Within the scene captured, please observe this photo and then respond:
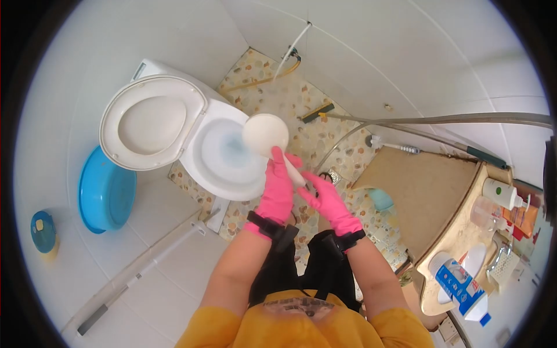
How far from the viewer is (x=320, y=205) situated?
0.416 metres

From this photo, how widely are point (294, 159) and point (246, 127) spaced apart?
0.440ft

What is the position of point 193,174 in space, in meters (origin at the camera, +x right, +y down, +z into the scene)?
(-0.413, -0.032, 0.718)

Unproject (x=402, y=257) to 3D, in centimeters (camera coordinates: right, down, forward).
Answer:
(93.6, 61.3, 112.5)

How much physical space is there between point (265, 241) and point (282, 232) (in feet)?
0.140

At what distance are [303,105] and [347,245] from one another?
860mm

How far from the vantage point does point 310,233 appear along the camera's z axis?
46.87 inches

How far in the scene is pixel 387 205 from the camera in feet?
2.761

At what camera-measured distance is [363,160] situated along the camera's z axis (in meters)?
1.034

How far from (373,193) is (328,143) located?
39.0cm

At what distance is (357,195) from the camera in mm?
1079

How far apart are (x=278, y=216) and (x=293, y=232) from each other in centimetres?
5.3

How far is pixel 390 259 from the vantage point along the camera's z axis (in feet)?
3.787

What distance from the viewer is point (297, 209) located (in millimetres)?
1109

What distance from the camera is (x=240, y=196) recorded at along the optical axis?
0.710 m

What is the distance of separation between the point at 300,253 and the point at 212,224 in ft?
2.153

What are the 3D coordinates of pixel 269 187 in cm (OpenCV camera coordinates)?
(-3.7, 1.1, 37.2)

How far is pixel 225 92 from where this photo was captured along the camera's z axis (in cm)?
100.0
